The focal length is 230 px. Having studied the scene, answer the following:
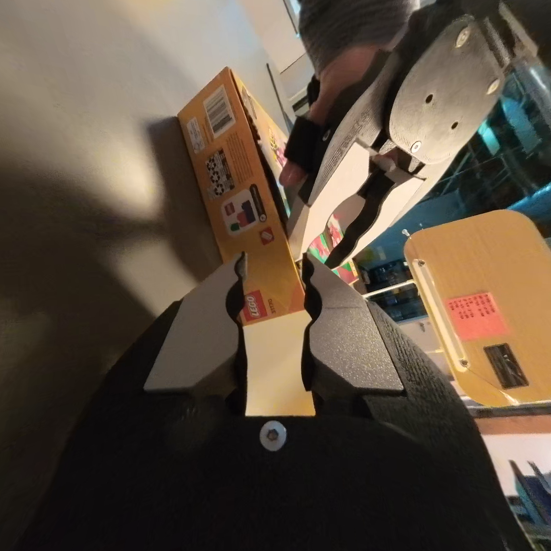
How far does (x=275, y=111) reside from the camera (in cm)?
54.2

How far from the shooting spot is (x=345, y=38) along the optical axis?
14.2 cm

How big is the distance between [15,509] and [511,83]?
4.53 m

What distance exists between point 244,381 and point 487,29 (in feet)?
0.72

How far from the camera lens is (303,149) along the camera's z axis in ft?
0.47

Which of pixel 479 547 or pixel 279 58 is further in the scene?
pixel 279 58

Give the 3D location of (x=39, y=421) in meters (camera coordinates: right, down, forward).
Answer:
(-0.078, 0.048, 0.076)

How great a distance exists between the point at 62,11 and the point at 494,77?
0.790 feet

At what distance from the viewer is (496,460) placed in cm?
241.4

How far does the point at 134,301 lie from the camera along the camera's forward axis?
0.12 meters

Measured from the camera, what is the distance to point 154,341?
77 millimetres

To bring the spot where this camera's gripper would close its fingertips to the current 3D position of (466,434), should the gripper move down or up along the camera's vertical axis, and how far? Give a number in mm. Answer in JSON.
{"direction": "down", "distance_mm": 50}

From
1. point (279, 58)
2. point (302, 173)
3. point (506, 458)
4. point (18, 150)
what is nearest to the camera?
point (18, 150)

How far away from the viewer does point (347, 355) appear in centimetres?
7.2

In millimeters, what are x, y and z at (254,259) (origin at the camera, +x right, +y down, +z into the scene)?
(-16, -12, 174)

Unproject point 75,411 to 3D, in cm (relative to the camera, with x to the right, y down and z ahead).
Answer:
(-7.3, 5.0, 8.5)

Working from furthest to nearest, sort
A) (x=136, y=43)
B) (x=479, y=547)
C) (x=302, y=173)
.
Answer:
(x=136, y=43)
(x=302, y=173)
(x=479, y=547)

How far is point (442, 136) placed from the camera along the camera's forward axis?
5.07 inches

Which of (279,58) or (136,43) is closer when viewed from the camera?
(136,43)

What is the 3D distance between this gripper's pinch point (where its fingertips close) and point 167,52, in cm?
23.2

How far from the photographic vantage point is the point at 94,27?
0.15 m

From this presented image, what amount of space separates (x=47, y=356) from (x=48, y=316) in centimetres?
1.5

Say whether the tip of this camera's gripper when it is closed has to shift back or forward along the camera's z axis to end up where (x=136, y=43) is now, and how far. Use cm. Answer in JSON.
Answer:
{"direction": "forward", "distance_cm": 3.2}

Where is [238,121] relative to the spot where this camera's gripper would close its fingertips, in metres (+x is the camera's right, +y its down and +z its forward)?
(-0.027, -0.101, 0.018)

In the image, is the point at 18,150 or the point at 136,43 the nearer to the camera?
the point at 18,150

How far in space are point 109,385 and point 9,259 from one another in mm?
64

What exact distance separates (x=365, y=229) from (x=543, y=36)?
110 mm
